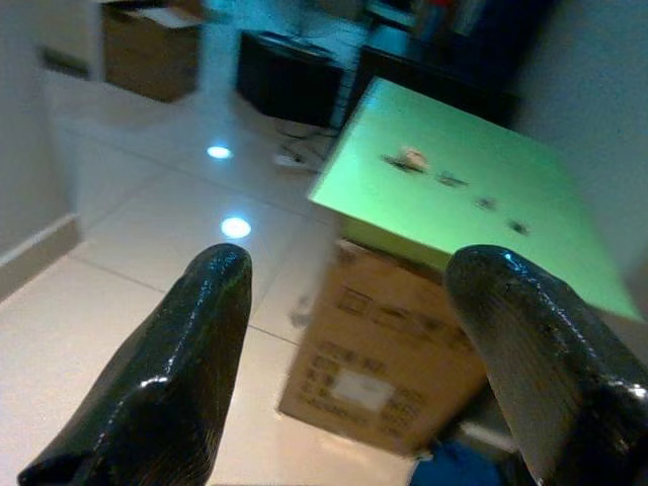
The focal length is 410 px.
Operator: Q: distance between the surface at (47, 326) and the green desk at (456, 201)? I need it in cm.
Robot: Just about 85 cm.
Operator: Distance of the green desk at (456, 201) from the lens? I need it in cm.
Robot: I'd say 60 cm.
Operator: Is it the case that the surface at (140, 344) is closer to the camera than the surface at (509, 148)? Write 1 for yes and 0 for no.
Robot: 1
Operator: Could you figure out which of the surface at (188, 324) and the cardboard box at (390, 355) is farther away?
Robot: My answer is the cardboard box at (390, 355).
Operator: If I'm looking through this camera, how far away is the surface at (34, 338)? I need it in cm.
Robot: Somewhere near 84 cm.
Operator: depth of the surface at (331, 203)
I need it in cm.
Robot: 51 cm, roughly.
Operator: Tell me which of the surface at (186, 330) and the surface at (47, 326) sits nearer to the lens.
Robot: That would be the surface at (186, 330).
